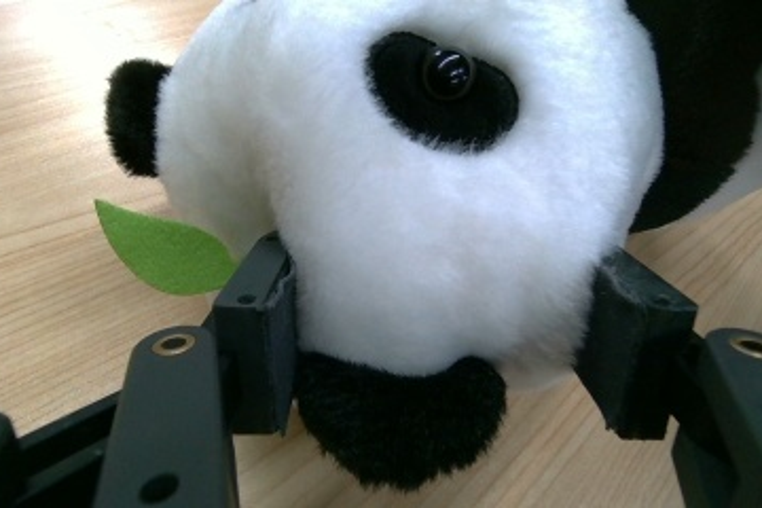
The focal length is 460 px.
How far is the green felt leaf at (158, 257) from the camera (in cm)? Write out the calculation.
Physical size ≈ 2.1 cm
Edge pixels: (151, 286), (169, 221)
Apparent size = √((169 - 151)² + (286 - 221)²) = 67 px
Distance = focal length × physical size / apparent size = 460 × 2.1 / 67 = 14.4 cm
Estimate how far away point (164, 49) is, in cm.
21.8
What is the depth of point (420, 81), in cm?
9.1
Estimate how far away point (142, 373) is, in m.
0.062
